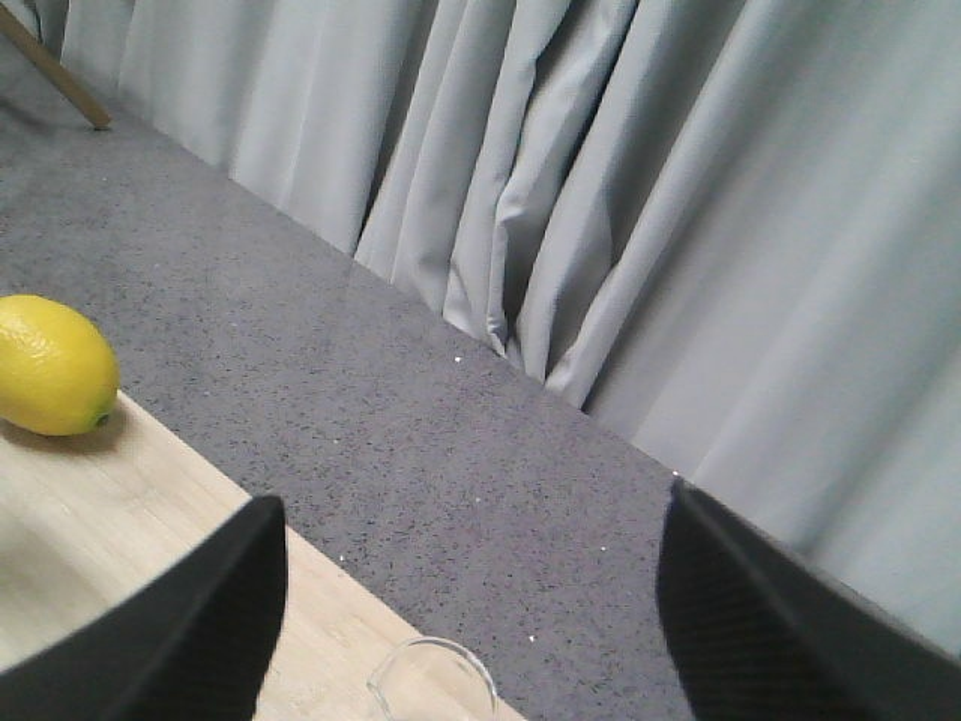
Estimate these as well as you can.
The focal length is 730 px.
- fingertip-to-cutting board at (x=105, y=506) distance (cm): 33
